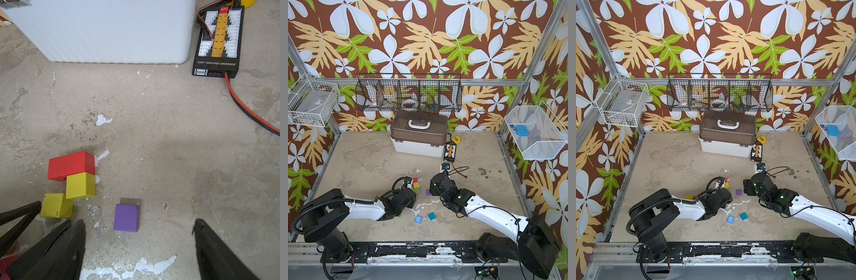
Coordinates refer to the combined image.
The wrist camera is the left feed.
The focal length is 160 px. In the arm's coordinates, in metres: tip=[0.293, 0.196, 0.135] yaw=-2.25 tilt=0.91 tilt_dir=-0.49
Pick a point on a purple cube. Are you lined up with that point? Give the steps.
Purple cube: at (125, 218)
Going straight down, the gripper lands at: (159, 220)
Gap right in the picture ≈ -0.042 m
Gap up in the picture ≈ 0.003 m
Picture right, in the arm's axes = (cos(yaw), sin(yaw)) = (cos(-2.25), sin(-2.25)) = (-0.628, -0.778)
Picture up, in the arm's axes = (-sin(yaw), cos(yaw)) = (0.778, -0.628)
Move = gap right × picture right + gap up × picture up = -0.042 × (-0.628, -0.778) + 0.003 × (0.778, -0.628) = (0.029, 0.031) m
New position = tip + move = (0.293, 0.196) + (0.029, 0.031) = (0.322, 0.227) m
Length of the move = √(0.029² + 0.031²) = 0.042 m
Lined up (within 0.02 m)? 0.042 ≥ 0.02, so no
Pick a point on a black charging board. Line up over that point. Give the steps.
Black charging board: at (218, 38)
Going straight down, the gripper lands at: (159, 220)
Gap right in the picture ≈ 0.114 m
Gap up in the picture ≈ 0.252 m
Picture right, in the arm's axes = (cos(yaw), sin(yaw)) = (cos(-2.25), sin(-2.25)) = (-0.628, -0.778)
Picture up, in the arm's axes = (-sin(yaw), cos(yaw)) = (0.778, -0.628)
Move = gap right × picture right + gap up × picture up = 0.114 × (-0.628, -0.778) + 0.252 × (0.778, -0.628) = (0.124, -0.247) m
New position = tip + move = (0.293, 0.196) + (0.124, -0.247) = (0.417, -0.051) m
Length of the move = √(0.124² + (-0.247)²) = 0.276 m
Lined up before moving (within 0.02 m)? 0.276 ≥ 0.02, so no
